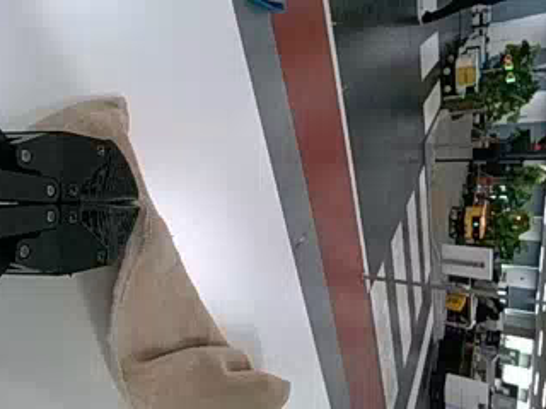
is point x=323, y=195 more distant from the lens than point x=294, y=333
Yes

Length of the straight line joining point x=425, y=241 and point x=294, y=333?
Around 6.35 meters, point to point.

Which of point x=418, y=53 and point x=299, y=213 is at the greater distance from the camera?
Point x=418, y=53 lies farther out.

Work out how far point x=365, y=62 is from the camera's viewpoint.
Point x=365, y=62 sits about 3.63 meters away.

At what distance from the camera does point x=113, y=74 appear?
Looks like 0.40 meters.

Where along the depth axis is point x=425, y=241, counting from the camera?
About 6.54 meters.

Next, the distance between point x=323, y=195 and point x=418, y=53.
Roughly 4.32 meters.

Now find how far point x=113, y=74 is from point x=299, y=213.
It comes to 2.15 meters.

